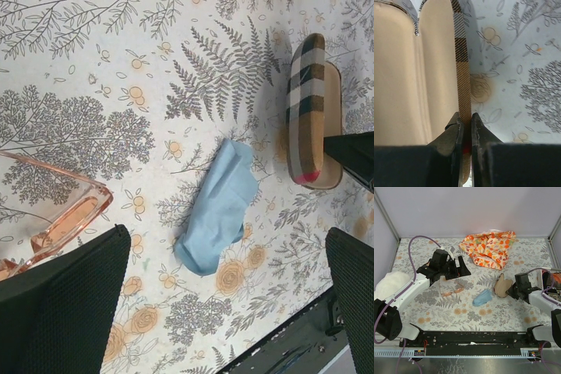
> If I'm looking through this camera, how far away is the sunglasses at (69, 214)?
roughly 283 mm
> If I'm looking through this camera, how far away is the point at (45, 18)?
roughly 260 mm
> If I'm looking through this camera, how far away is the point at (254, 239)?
roughly 392 mm
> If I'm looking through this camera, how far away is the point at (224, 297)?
roughly 381 mm
